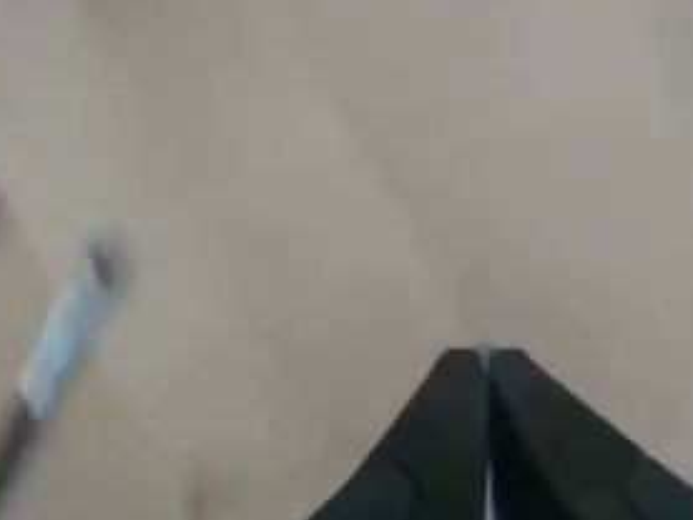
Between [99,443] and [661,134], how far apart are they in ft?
0.645

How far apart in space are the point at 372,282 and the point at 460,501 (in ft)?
0.601

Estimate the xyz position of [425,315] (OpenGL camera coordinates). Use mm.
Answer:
(25, -17, -247)

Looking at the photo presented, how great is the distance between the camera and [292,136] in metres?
0.255

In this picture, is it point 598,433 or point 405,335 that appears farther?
point 405,335

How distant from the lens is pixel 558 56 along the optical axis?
254 millimetres

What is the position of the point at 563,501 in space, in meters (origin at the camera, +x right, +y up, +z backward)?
(0.019, -0.021, -0.068)

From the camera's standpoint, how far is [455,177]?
251 mm

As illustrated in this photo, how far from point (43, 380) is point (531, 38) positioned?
18.2 centimetres

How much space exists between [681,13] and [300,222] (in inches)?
5.46

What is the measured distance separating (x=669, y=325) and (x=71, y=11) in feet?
0.688

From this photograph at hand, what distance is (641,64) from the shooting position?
0.829 feet

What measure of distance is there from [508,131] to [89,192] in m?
0.130

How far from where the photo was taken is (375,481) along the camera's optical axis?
70 millimetres

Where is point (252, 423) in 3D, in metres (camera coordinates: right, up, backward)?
(-0.028, -0.049, -0.246)

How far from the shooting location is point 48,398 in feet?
0.819

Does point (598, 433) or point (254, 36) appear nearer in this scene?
point (598, 433)

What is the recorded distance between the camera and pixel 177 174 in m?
0.255

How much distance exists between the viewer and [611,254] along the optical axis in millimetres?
247

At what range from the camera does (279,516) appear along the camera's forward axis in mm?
243
